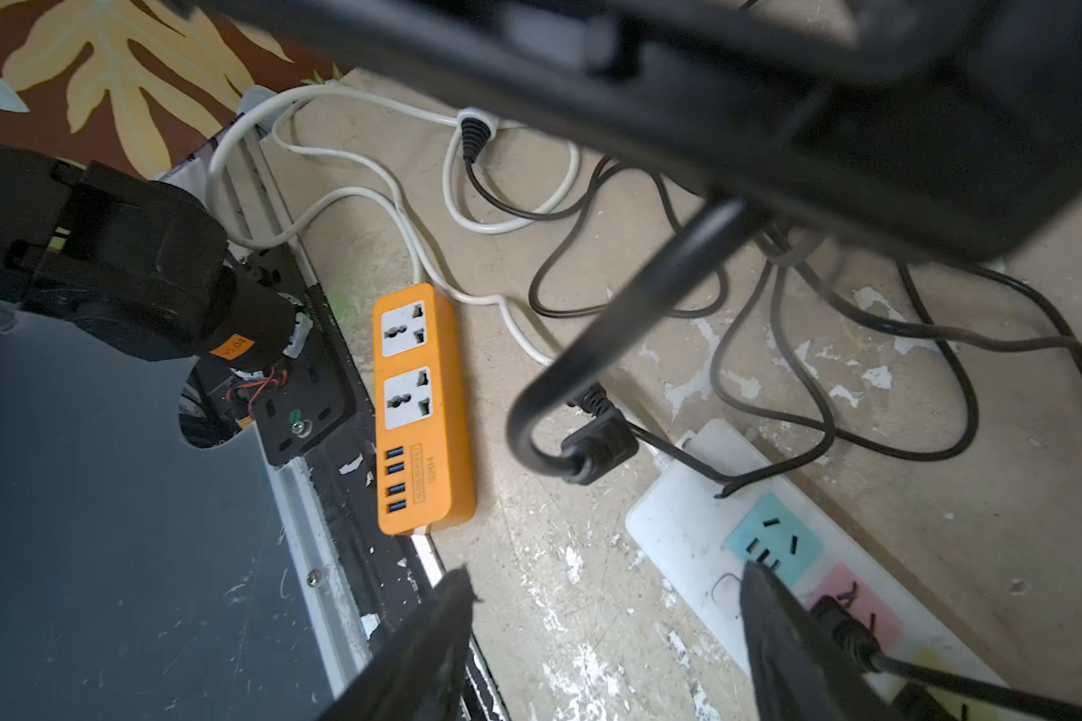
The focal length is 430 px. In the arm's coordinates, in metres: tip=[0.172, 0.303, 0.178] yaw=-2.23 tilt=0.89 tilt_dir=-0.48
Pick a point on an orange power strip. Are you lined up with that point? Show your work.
Orange power strip: at (419, 411)
Where the gripper would land if lowered straight down: (662, 567)
Error right in the picture: about -0.155 m
Error up in the picture: about 0.082 m
Picture right, in the arm's axes = (cos(yaw), sin(yaw)) = (cos(-2.23), sin(-2.23)) = (-0.612, -0.790)
Picture up, in the arm's axes = (-sin(yaw), cos(yaw)) = (0.790, -0.612)
Move = error right * picture right + error up * picture up = -0.155 * (-0.612, -0.790) + 0.082 * (0.790, -0.612) = (0.160, 0.072) m
Target = tip + move = (0.172, 0.303) + (0.160, 0.072) = (0.332, 0.375) m
Length of the move = sqrt(0.160^2 + 0.072^2) = 0.175 m
Lined up (within 0.02 m)? 0.175 >= 0.02, so no
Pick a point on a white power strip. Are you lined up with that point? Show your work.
White power strip: at (689, 524)
Where the gripper would land if lowered straight down: (662, 567)
Error right in the picture: about 0.015 m
Error up in the picture: about 0.019 m
Picture right, in the arm's axes = (cos(yaw), sin(yaw)) = (cos(-2.23), sin(-2.23)) = (-0.612, -0.790)
Picture up, in the arm's axes = (-sin(yaw), cos(yaw)) = (0.790, -0.612)
Move = error right * picture right + error up * picture up = 0.015 * (-0.612, -0.790) + 0.019 * (0.790, -0.612) = (0.006, -0.023) m
Target = tip + move = (0.172, 0.303) + (0.006, -0.023) = (0.178, 0.280) m
Length of the move = sqrt(0.006^2 + (-0.023)^2) = 0.024 m
Lined up (within 0.02 m)? 0.024 >= 0.02, so no
